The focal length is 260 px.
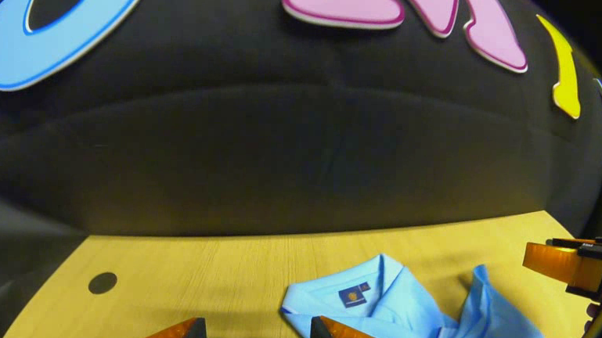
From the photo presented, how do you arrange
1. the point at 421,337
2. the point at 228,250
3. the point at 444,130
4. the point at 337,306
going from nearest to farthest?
the point at 421,337 → the point at 337,306 → the point at 444,130 → the point at 228,250

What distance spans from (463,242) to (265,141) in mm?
361

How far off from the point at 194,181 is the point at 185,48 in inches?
7.20

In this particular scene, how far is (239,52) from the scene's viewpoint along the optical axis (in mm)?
211

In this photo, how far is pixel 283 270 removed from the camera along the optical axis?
302 millimetres

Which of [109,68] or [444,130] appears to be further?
[444,130]

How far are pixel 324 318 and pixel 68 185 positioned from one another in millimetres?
399

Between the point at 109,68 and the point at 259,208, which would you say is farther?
the point at 259,208

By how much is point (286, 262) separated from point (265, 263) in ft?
0.096

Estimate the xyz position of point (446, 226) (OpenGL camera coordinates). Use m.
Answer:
(0.269, -0.102, -0.390)

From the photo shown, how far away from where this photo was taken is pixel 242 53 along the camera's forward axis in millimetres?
213

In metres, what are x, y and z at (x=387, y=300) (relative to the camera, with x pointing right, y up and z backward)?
(0.104, -0.158, -0.233)

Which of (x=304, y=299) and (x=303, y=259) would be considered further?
(x=303, y=259)

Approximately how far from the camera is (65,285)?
0.218 metres

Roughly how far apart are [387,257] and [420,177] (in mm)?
132

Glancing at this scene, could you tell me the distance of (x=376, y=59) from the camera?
226mm

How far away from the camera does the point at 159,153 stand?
261mm

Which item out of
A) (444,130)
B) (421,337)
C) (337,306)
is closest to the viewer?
(421,337)

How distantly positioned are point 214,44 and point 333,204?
0.875 ft

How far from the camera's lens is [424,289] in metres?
0.246

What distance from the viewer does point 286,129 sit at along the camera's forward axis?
0.877ft

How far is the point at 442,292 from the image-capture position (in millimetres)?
250

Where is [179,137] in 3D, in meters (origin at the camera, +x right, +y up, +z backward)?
(-0.132, 0.044, -0.254)
